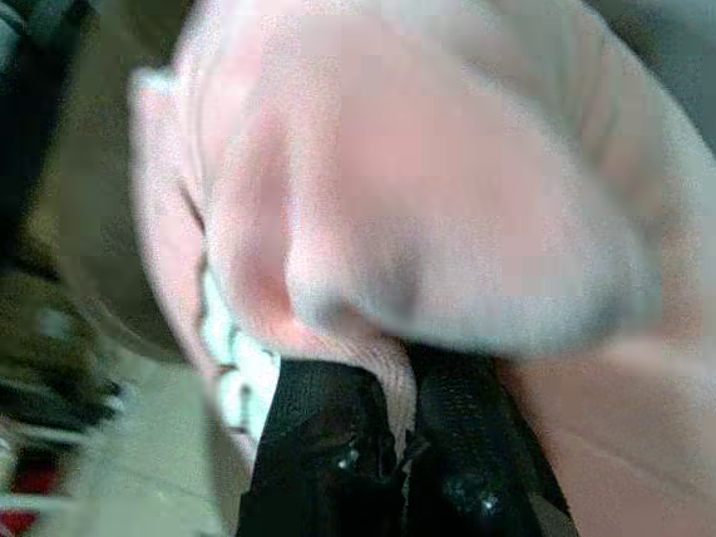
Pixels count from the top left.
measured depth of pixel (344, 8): 3 inches.
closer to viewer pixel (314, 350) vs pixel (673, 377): Pixel (314, 350).
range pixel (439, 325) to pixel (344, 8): 2 inches.
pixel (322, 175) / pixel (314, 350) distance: 1 inch.
